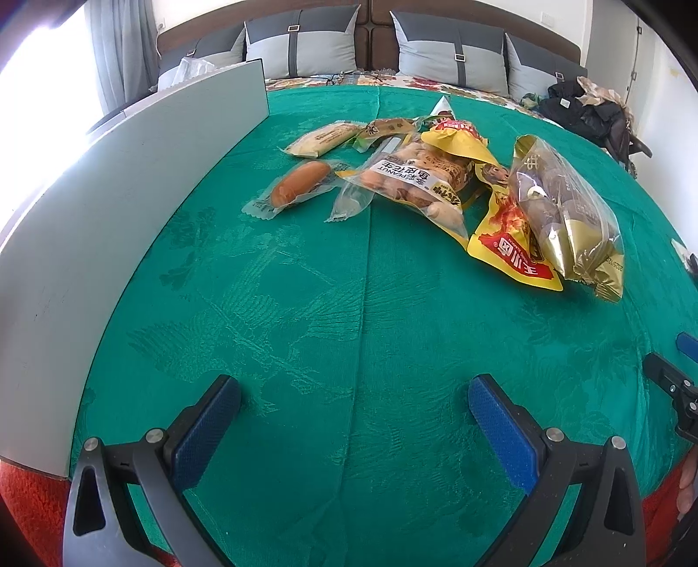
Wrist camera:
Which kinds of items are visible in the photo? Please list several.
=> Snack packets, cloth, cushions, curtain, white panel, gripper jaws
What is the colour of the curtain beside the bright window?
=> The curtain is grey.
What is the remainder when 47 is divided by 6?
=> The remainder is 5.
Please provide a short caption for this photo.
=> Packaged snacks before a robotic gripper
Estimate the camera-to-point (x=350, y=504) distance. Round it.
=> Approximately 8 cm.
